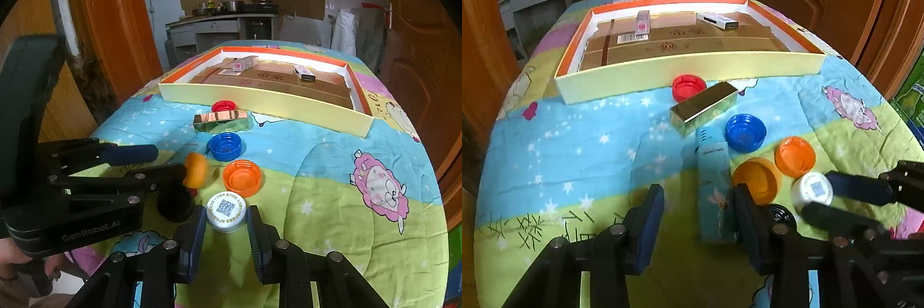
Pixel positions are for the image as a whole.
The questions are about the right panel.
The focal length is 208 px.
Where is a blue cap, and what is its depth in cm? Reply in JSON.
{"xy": [745, 133], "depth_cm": 15.9}
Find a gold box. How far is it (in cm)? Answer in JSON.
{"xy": [704, 107], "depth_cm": 15.6}
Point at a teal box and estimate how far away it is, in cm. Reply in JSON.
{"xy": [714, 187], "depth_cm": 12.1}
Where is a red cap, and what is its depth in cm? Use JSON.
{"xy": [688, 85], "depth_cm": 18.2}
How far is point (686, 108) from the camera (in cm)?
15.4
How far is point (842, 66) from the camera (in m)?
0.274
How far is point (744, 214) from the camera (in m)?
0.094
